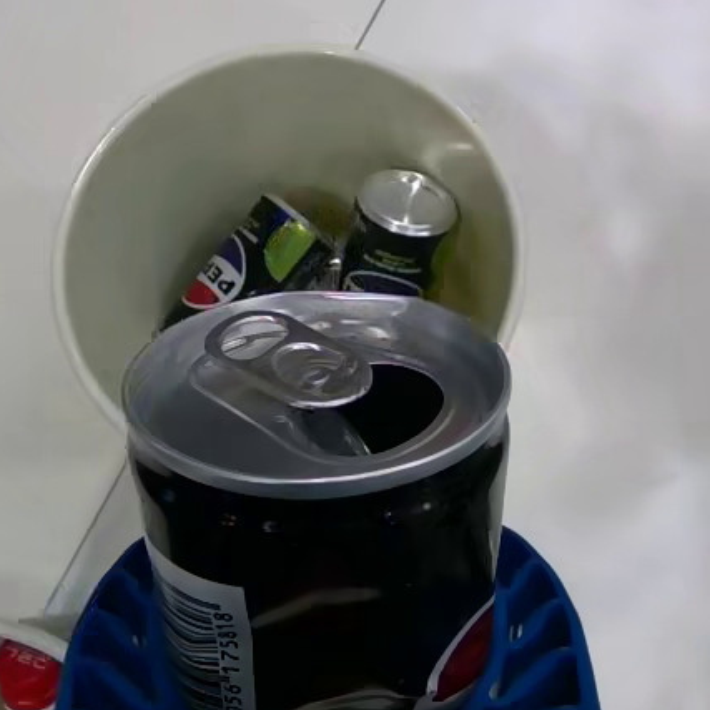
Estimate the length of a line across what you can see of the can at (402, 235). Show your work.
Actual size ≈ 4.3 cm
Edges: (353, 224), (438, 243)
Size in the image = sqrt((438 - 353)^2 + (243 - 224)^2) = 87 px
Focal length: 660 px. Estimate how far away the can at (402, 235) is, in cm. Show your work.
Depth = focal length * actual size / size in the image = 660 * 4.3 / 87 = 32.6 cm
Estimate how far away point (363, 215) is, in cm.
32.0
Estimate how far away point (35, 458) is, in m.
0.49
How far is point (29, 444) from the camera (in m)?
0.49
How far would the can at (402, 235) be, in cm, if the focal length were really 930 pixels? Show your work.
Depth = focal length * actual size / size in the image = 930 * 4.3 / 87 = 46.0 cm
